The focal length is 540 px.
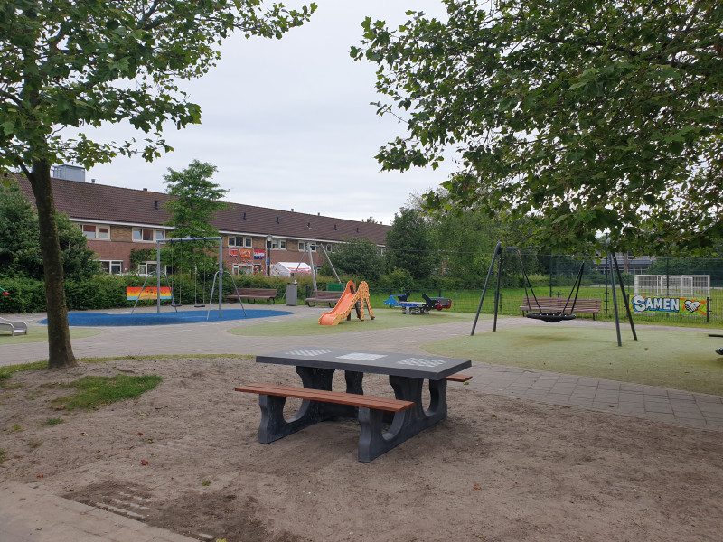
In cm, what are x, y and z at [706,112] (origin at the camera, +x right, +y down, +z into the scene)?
(273, -126, 427)

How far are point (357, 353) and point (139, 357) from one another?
4.98 meters

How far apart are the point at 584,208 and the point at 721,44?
201 cm

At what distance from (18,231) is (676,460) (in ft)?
87.7

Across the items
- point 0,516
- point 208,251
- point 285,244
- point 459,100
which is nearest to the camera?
point 0,516

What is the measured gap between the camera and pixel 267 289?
27766 mm

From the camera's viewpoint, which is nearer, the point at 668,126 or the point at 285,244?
the point at 668,126

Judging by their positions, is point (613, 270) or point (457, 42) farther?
point (613, 270)

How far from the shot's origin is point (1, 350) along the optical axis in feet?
35.0

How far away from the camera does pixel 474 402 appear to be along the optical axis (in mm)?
6207

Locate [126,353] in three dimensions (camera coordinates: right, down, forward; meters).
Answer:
(-4.45, 1.57, 10.23)

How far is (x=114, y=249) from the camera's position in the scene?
39.3 metres

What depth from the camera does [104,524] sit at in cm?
311

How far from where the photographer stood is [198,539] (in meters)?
2.96

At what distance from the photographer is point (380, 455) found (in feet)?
14.1

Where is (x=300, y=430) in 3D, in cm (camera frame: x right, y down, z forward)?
(-58, 151, 509)

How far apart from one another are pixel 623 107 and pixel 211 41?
6155 mm

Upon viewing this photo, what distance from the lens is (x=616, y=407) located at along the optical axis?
5949mm

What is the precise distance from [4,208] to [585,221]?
85.7 ft

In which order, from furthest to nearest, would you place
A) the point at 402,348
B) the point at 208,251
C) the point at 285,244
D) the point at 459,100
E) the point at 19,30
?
1. the point at 285,244
2. the point at 208,251
3. the point at 402,348
4. the point at 459,100
5. the point at 19,30

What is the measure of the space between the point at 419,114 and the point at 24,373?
601 cm

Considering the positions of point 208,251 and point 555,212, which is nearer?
point 555,212

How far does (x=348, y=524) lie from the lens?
124 inches
